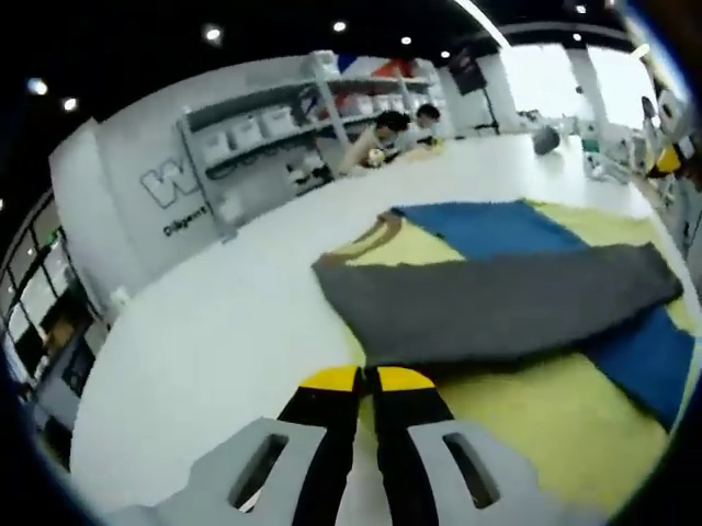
- the spot at pixel (427,235) camera distance: 27.8 cm.
- the dark grey garment at (494,312) distance from the spot at pixel (471,315): 1.8 cm.
- range the spot at pixel (403,70) to the spot at pixel (427,235): 500.6 cm.
- the dark grey garment at (494,312) camera distance: 14.1 cm.
- farther target (the spot at pixel (246,293), the spot at pixel (500,256)): The spot at pixel (246,293).
- depth to the spot at pixel (415,72): 354.1 cm.
